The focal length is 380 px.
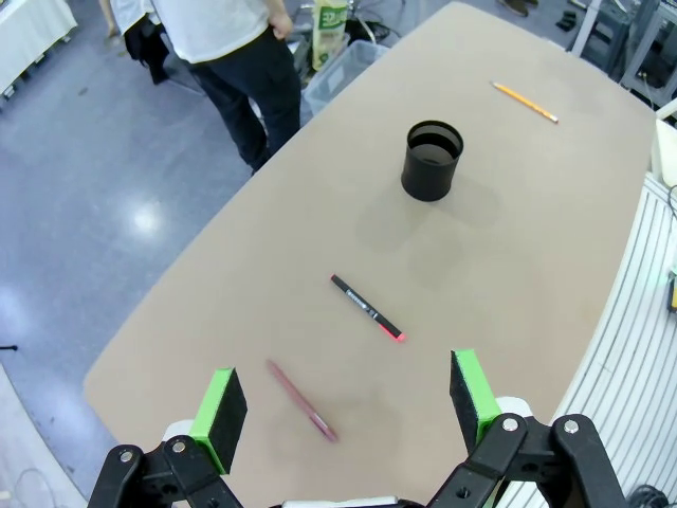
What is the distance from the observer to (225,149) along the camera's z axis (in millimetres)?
1847

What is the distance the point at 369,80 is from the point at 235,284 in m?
0.468

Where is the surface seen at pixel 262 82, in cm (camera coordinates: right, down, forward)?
(-24.6, -56.1, 109.9)

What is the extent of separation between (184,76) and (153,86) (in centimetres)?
22.4

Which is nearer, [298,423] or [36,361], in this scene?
[298,423]

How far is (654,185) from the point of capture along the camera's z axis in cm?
73.5

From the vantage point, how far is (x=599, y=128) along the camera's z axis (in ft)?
2.109

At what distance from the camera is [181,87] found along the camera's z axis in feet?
6.797

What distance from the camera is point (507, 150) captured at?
24.66 inches

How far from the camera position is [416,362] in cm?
50.5

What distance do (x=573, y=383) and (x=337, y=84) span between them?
177.2cm

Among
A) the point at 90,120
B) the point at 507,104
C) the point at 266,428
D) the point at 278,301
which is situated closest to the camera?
the point at 266,428

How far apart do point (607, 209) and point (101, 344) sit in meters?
1.893

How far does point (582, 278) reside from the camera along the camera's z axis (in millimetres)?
530

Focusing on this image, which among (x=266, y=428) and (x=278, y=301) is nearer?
(x=266, y=428)

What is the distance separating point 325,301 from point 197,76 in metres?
1.034

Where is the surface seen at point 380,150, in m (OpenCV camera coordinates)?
(0.066, -0.189, 0.637)

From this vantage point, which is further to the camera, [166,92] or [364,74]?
[166,92]

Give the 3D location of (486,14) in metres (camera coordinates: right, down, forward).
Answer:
(0.369, -0.631, 0.793)

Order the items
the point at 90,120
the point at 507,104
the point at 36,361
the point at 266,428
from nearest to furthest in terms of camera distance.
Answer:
1. the point at 266,428
2. the point at 507,104
3. the point at 36,361
4. the point at 90,120

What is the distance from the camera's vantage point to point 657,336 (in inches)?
23.69

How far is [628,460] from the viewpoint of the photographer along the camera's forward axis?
1.694ft

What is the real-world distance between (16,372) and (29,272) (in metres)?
0.568
